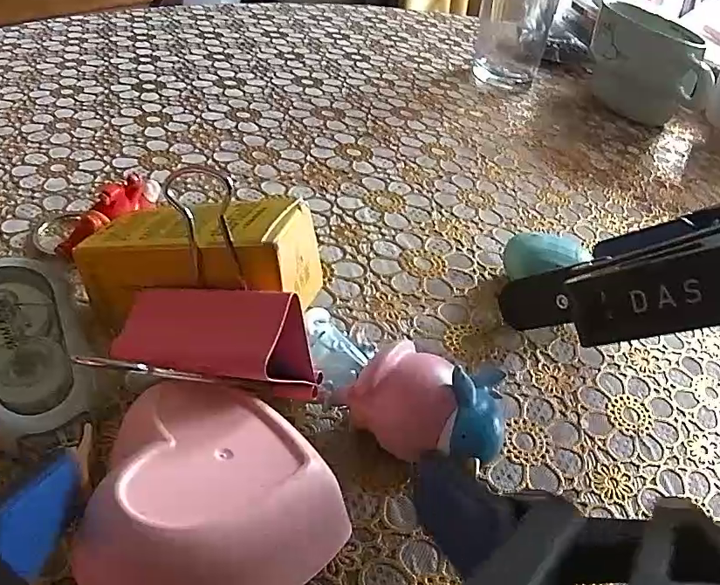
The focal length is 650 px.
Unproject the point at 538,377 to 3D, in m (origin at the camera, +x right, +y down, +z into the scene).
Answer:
(0.065, 0.030, 0.229)

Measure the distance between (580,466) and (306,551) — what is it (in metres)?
0.105

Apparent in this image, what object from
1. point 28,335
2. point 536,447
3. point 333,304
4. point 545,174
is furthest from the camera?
point 545,174

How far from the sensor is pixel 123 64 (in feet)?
1.249

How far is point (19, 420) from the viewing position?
6.17 inches

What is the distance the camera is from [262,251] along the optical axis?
6.69 inches

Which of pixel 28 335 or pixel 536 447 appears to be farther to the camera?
pixel 536 447

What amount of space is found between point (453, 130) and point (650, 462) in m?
0.230

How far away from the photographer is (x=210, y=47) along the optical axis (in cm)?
42.0

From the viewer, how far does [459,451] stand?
0.548 ft

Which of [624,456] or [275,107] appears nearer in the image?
[624,456]

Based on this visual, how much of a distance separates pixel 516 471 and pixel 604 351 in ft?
0.257

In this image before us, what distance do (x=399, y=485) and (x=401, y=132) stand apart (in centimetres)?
22.7

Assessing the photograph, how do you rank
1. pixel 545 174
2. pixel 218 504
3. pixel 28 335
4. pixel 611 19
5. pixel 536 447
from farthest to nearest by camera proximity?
1. pixel 611 19
2. pixel 545 174
3. pixel 536 447
4. pixel 28 335
5. pixel 218 504

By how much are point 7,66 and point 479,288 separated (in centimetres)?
32.8

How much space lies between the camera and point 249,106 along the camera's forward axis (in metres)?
0.355

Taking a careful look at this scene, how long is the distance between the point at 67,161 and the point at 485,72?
0.298m

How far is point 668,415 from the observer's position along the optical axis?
22.7 centimetres

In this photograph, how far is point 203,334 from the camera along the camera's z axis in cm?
16.4

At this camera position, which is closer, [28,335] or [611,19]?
[28,335]

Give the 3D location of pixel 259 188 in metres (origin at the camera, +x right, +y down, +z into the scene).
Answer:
(-0.045, -0.047, 0.292)

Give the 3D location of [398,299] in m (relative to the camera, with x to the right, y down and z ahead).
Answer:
(0.015, 0.003, 0.248)

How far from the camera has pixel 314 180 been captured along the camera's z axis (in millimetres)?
304
